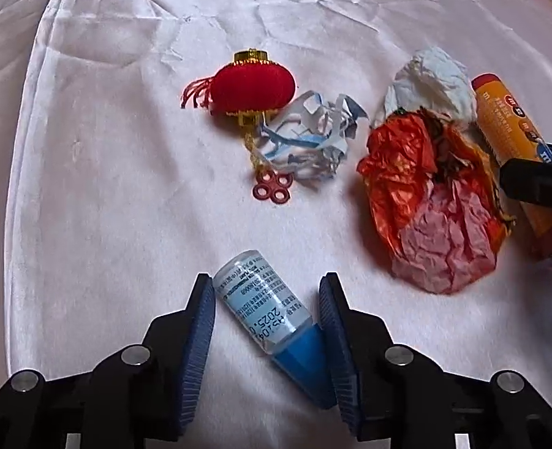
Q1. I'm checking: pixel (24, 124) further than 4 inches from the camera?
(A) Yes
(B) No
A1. A

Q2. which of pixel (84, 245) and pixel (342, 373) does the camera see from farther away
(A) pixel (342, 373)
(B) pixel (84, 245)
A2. B

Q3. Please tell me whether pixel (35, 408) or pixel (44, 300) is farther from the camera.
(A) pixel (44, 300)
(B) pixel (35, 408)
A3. A

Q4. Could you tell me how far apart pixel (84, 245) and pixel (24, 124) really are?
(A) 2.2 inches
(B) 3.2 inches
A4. B

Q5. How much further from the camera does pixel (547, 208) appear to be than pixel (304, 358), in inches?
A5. 1.1 inches

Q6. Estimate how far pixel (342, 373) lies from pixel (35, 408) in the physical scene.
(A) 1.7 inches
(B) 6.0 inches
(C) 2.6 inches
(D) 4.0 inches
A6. C

